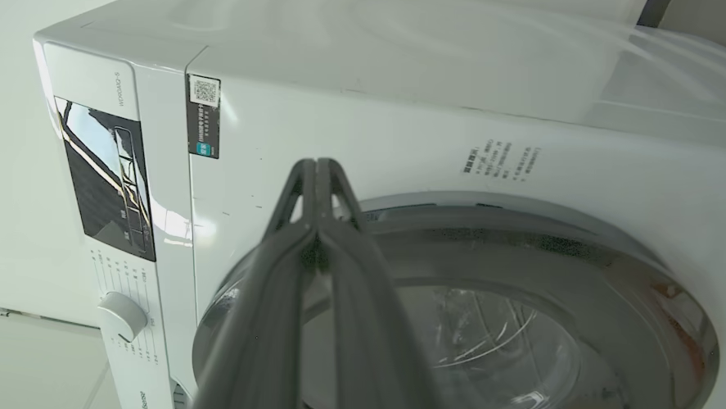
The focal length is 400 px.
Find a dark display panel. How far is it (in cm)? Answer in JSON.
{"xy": [105, 176], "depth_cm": 35.8}
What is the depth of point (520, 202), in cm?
30.6
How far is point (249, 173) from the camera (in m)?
0.322
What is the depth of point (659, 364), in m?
0.333
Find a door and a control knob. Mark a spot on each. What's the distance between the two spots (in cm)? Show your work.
Door: at (527, 348), depth ~ 46.2 cm
Control knob: at (122, 315), depth ~ 43.2 cm
Difference across the image ~ 45.9 cm
Depth difference = 46.2 - 43.2 = 3.0 cm
Total distance = sqrt(difference across the image**2 + depth difference**2) = sqrt(45.9**2 + 3.0**2) = 46.0 cm
